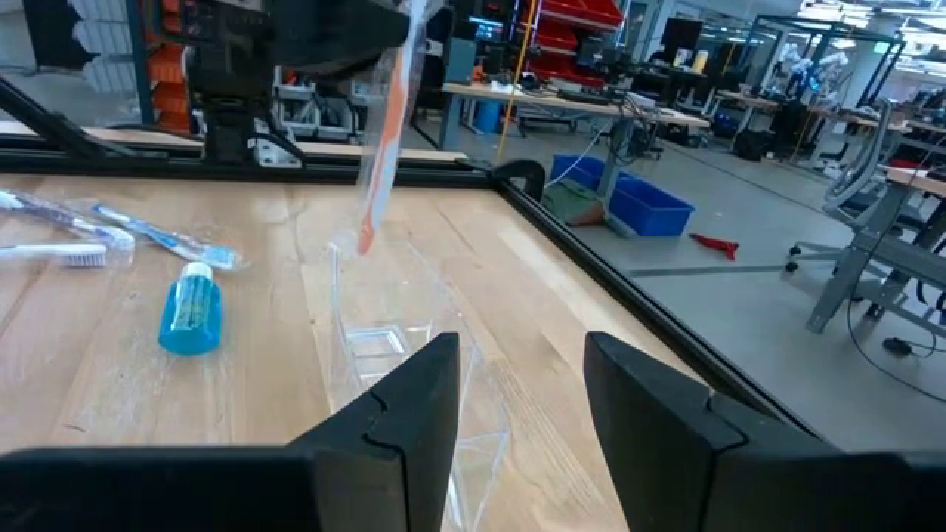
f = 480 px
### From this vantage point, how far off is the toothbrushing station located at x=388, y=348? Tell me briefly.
Around 36 cm.

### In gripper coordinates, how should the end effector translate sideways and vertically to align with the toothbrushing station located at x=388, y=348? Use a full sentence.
It's 8 cm to the left and 13 cm down in the gripper's frame.

